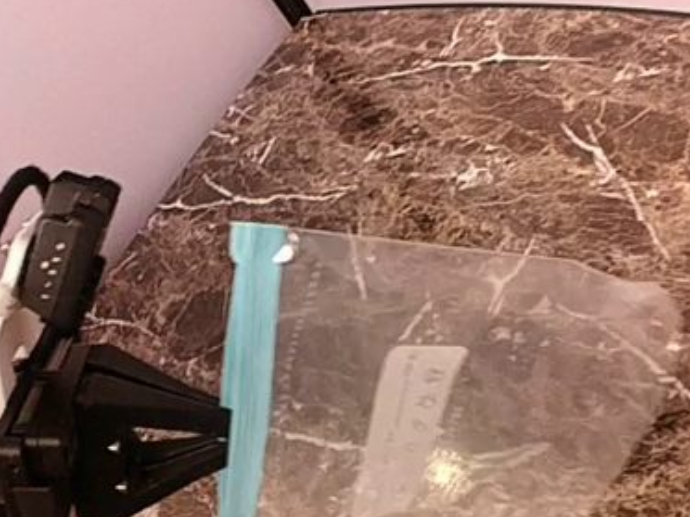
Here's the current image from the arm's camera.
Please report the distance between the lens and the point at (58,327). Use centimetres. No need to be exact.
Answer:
approx. 21 cm
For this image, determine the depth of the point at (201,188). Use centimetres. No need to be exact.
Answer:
approx. 74 cm
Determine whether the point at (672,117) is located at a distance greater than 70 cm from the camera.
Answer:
no
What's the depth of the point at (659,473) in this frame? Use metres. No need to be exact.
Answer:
approx. 0.33 m
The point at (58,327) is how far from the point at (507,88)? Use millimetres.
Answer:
approx. 488 mm
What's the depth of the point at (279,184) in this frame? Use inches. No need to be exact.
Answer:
approx. 26 in
